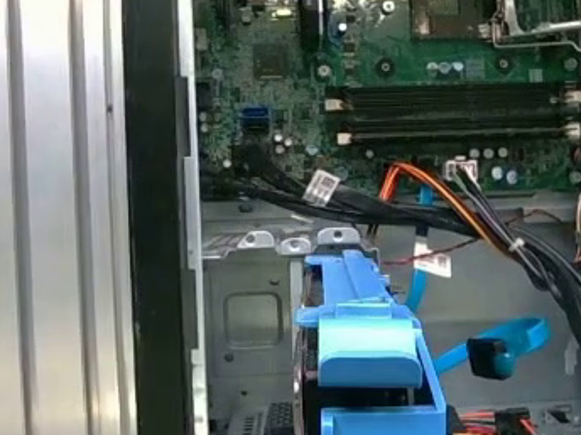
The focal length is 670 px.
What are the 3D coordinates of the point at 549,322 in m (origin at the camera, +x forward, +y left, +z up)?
(0.437, -0.170, -0.069)

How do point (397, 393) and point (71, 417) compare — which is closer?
point (397, 393)

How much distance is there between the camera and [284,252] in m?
0.28

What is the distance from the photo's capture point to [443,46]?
16.23 inches

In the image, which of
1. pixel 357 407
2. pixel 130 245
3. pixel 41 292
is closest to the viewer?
pixel 357 407

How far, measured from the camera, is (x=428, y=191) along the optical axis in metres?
0.38

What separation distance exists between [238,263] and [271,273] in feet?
0.07

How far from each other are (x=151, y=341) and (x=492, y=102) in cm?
25.7

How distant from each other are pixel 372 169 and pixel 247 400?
167 millimetres

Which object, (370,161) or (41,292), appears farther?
(41,292)

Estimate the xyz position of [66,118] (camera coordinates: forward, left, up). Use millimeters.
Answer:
(434, 144, 64)

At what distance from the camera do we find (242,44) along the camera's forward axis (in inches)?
16.22

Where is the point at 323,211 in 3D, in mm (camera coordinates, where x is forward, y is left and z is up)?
(357, -18, 3)

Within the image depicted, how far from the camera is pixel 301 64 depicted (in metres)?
0.41

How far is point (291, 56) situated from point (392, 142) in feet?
0.27

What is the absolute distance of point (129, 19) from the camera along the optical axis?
0.841 ft

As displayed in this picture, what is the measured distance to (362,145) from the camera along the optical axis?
0.41m

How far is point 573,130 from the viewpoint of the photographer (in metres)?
0.40

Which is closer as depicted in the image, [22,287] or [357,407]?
[357,407]

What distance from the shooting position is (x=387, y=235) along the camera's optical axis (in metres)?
0.38

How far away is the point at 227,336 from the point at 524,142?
22.4 cm

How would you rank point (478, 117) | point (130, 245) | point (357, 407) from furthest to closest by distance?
1. point (478, 117)
2. point (130, 245)
3. point (357, 407)

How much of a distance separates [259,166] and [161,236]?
113 mm
